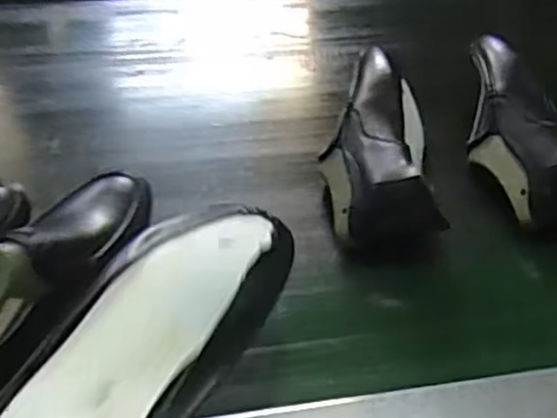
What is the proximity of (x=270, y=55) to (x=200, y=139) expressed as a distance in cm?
20.2

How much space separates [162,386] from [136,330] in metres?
0.036

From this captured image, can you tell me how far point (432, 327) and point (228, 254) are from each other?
253 millimetres

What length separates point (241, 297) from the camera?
43.3cm

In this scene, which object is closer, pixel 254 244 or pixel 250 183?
pixel 254 244

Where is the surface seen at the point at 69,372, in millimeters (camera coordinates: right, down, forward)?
(-103, 81, 358)

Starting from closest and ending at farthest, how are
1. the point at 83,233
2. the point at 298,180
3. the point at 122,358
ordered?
the point at 122,358, the point at 83,233, the point at 298,180

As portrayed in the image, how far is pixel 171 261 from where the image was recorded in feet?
1.403

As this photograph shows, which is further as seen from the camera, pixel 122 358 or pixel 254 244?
pixel 254 244

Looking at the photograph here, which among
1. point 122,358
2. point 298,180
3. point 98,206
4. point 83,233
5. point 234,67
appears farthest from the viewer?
point 234,67

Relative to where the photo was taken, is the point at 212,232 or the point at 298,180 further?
the point at 298,180

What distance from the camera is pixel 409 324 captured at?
0.621 m

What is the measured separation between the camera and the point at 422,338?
617 millimetres

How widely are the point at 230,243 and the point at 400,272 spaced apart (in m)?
0.226

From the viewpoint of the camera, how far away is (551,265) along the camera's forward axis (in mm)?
694

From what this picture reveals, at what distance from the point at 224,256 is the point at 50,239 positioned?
0.181 meters

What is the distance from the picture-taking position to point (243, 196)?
0.714 metres

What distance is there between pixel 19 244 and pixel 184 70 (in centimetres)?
45.0

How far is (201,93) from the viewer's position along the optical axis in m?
0.873

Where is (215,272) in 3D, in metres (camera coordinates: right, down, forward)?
(-0.038, 0.038, 0.430)

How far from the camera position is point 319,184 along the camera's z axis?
71.9cm

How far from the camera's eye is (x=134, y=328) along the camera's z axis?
0.389m

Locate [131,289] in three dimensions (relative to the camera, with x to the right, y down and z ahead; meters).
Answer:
(-0.083, 0.046, 0.408)
